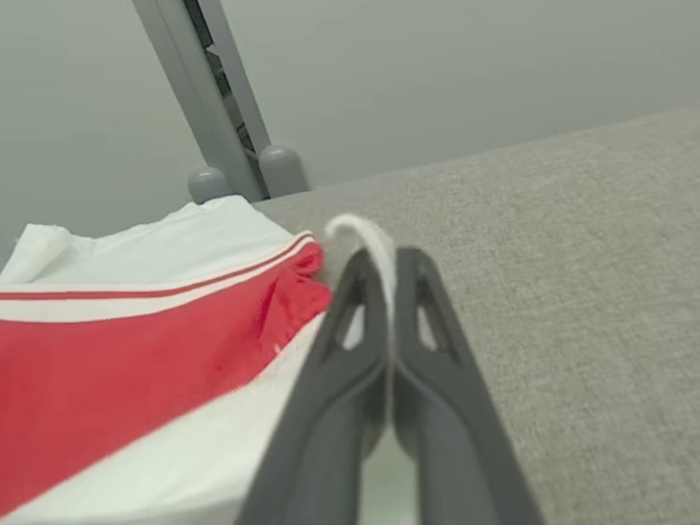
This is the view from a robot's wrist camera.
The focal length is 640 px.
What's the extra depth of the point at (128, 141) beyond the point at (565, 292)?
Answer: Close to 387 mm.
Estimate how far the point at (177, 283) lies from the point at (245, 362) in the physical scene.
Answer: My estimate is 62 mm.
i need the depth for the point at (299, 254)
Answer: I'd say 251 mm.
What's the depth to the point at (26, 51)?
Answer: 549 mm.
At what distance from the camera does the point at (245, 362) appear?
Answer: It's about 220 mm away.
In terms of distance from the camera, by what margin does the point at (125, 25) exceed the point at (177, 283)?
Answer: About 273 mm.
How far from the point at (299, 254) is the point at (26, 51)?
Answer: It's about 429 mm.
